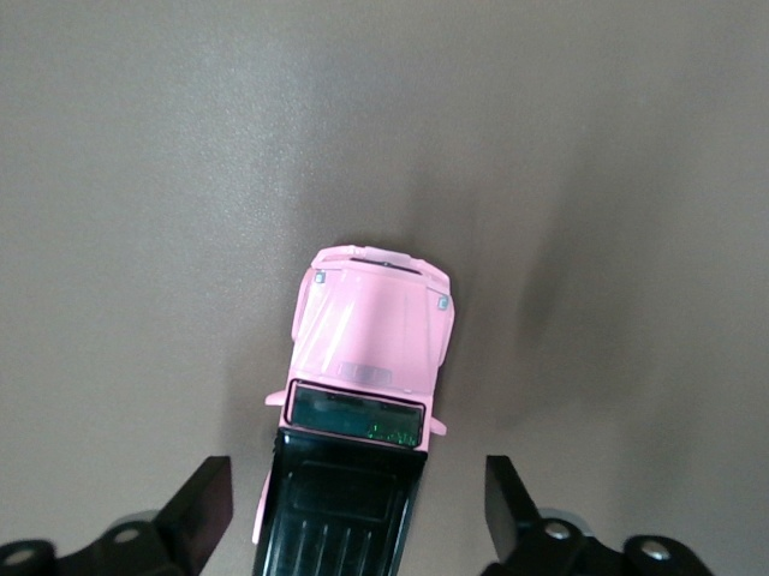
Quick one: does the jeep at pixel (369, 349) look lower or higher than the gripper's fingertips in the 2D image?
higher
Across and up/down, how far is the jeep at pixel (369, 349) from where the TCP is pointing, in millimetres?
5 mm right, then 46 mm up
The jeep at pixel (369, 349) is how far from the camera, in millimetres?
around 144 mm
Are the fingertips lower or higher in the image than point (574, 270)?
lower
